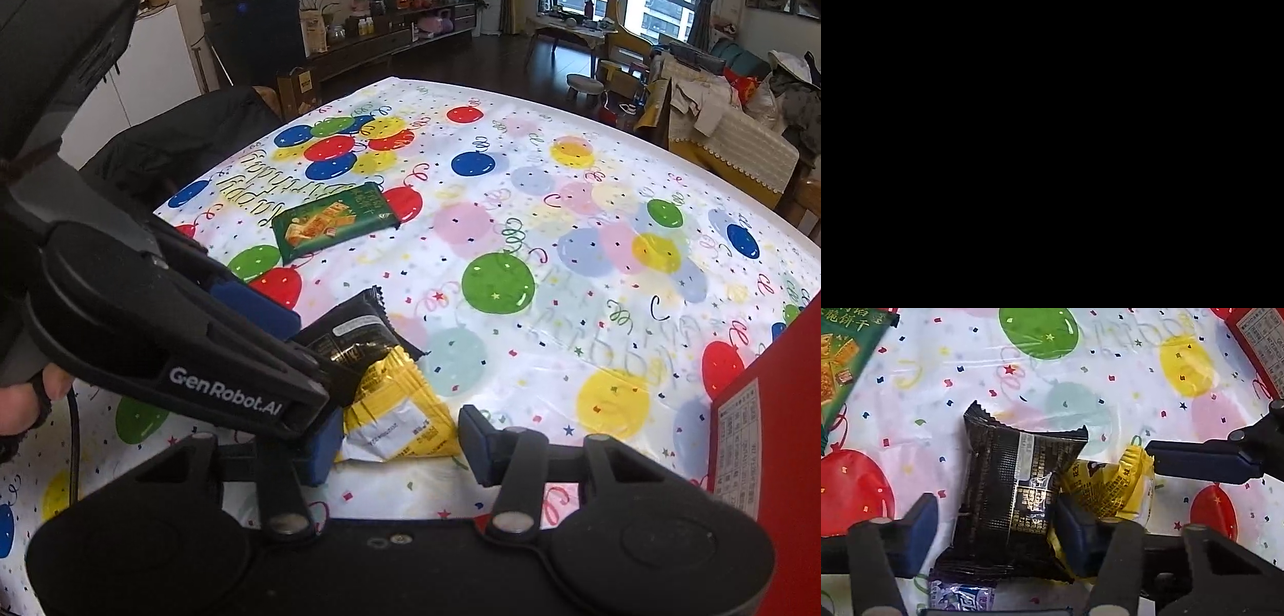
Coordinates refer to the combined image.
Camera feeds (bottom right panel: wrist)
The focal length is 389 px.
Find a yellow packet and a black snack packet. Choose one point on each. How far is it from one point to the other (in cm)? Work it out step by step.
Yellow packet: pixel (1119, 488), depth ≈ 14.0 cm
Black snack packet: pixel (1015, 494), depth ≈ 14.6 cm
Offset in the image plane ≈ 3.9 cm
Depth offset = 14.6 − 14.0 = 0.6 cm
Total distance = √(offset in the image plane² + depth offset²) = √(3.9² + 0.6²) = 3.9 cm
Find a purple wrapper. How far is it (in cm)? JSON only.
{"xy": [960, 597], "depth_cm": 14.9}
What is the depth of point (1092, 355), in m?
0.217
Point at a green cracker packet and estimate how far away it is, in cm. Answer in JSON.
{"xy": [822, 370], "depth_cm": 17.5}
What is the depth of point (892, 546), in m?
0.102
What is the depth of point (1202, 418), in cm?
21.2
